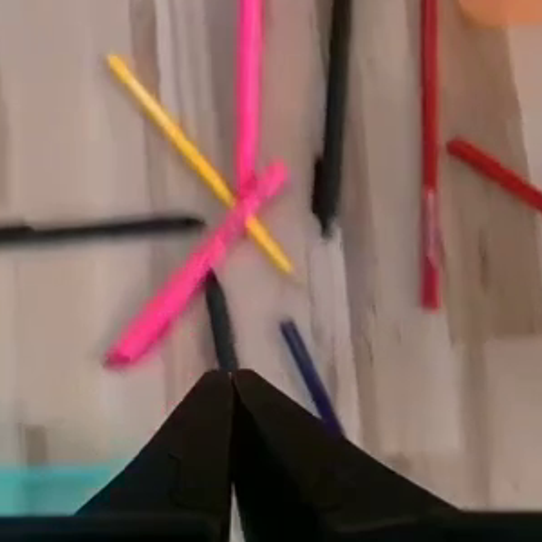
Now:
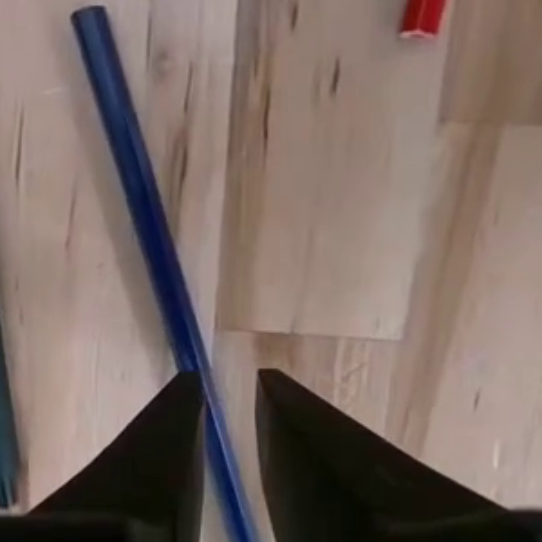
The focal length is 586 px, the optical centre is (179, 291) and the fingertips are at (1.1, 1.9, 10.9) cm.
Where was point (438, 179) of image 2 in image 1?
[458, 370]
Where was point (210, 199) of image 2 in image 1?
[351, 395]
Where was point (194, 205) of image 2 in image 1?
[343, 397]
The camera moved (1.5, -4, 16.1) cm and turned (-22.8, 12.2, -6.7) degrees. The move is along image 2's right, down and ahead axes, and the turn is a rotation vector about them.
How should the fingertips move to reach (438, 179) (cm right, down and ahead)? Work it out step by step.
In image 1: (458, 370)
Lens distortion: small
Without the rotation = (458, 370) rotated by (22.8, -12.2, 6.7) degrees = (322, 159)
Parallax in x = 322 - 438 = -116 px
Pixels from centre = 322 - 179 = 143 px
Depth = (focal length × move right - pixels from centre × move ahead) / parallax = (586 × 1.5 - 143 × 16.1) / (-116) = (879 - 2302.3) / (-116) = -1423.3 / (-116) = 12.3 cm
Right of the camera = (x - centre x) × depth / focal length = (438 - 179) × 12.3 / 586 = 5.4 cm
Down from the camera = (y - centre y) × depth / focal length = (179 - 291) × 12.3 / 586 = -2.4 cm
Offset = (right, down, depth) - fingertips = (5.4, -2.4, 12.3) - (1.1, 1.9, 10.9) = (4.3, -4.3, 1.4) cm
Between the fingers? no
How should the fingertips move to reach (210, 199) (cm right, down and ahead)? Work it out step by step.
In image 1: (351, 395)
Lens distortion: small, but the parallax is too slight for a reliable depth
Estimated depth ≈ 13.2 cm
Right of the camera = (x - centre x) × depth / focal length = (210 - 179) × 13.2 / 586 = 0.7 cm
Down from the camera = (y - centre y) × depth / focal length = (199 - 291) × 13.2 / 586 = -2.1 cm
Offset = (right, down, depth) - fingertips = (0.7, -2.1, 13.2) - (1.1, 1.9, 10.9) = (-0.4, -4.0, 2.3) cm
Between the fingers? no
